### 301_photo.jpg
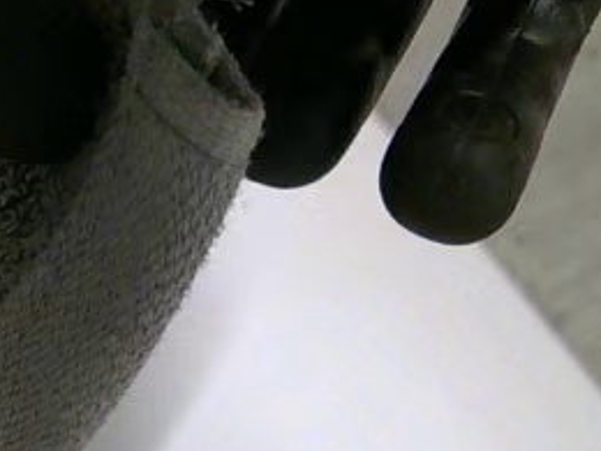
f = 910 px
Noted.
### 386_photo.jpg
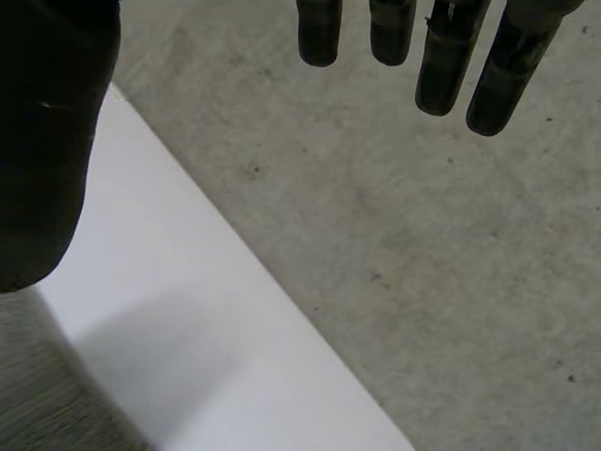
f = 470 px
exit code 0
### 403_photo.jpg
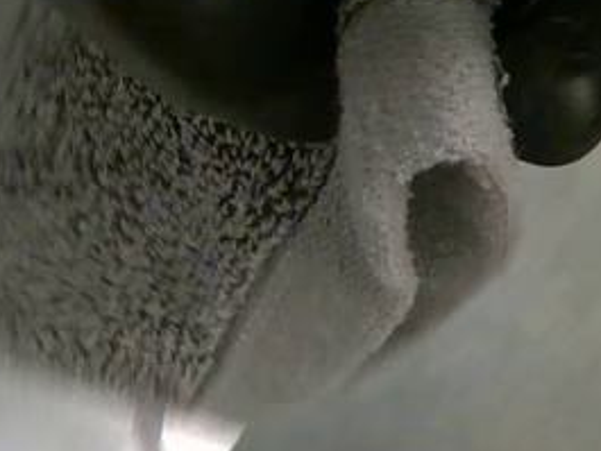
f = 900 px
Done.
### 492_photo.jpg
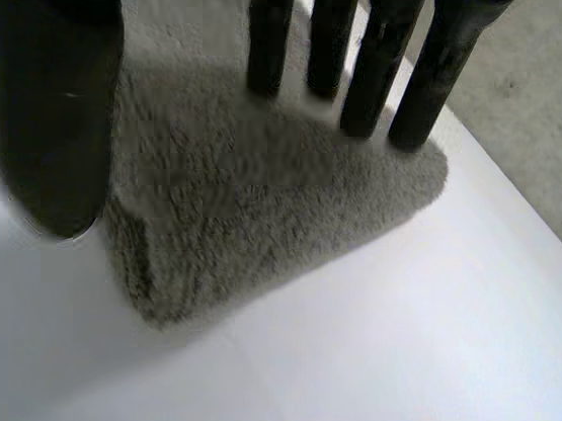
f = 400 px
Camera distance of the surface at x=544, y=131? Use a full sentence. The camera sees the surface at x=544, y=131 at a depth of 53.6 centimeters.
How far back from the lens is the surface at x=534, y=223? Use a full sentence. The depth of the surface at x=534, y=223 is 52.4 centimeters.
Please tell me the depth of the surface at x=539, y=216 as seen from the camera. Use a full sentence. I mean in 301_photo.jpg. The camera sees the surface at x=539, y=216 at a depth of 55.2 centimeters.
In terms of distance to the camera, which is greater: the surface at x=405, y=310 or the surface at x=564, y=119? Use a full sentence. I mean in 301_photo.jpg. Out of the surface at x=405, y=310 and the surface at x=564, y=119, the one further from the camera is the surface at x=564, y=119.
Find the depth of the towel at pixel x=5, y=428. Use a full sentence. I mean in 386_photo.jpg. Seen from the camera, the towel at pixel x=5, y=428 lies at a depth of 27.5 centimeters.
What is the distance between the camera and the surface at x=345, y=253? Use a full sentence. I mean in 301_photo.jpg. The photo places the surface at x=345, y=253 at a depth of 41.4 centimeters.
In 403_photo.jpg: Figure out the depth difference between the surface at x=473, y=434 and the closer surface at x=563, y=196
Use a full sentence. The distance from the camera to the surface at x=473, y=434 exceeds that to the surface at x=563, y=196 by 13.6 centimeters.
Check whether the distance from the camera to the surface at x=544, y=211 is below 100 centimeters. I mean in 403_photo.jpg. yes
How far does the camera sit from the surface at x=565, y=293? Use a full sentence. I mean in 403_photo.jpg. From the lens, the surface at x=565, y=293 is about 67.4 centimeters away.
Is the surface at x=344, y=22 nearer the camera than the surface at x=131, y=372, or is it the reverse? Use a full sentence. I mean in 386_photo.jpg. Looking at the surface at x=344, y=22 and the surface at x=131, y=372, the camera sits closer to the surface at x=131, y=372.
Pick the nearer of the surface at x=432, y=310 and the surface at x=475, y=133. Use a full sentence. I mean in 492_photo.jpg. Between the surface at x=432, y=310 and the surface at x=475, y=133, the lens is nearest to the surface at x=432, y=310.
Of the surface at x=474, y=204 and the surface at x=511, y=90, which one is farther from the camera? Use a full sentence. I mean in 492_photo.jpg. For the surface at x=511, y=90 versus the surface at x=474, y=204, the deeper object is the surface at x=511, y=90.
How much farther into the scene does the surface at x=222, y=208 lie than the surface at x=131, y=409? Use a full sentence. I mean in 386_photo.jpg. The distance from the camera to the surface at x=222, y=208 exceeds that to the surface at x=131, y=409 by 28.9 centimeters.
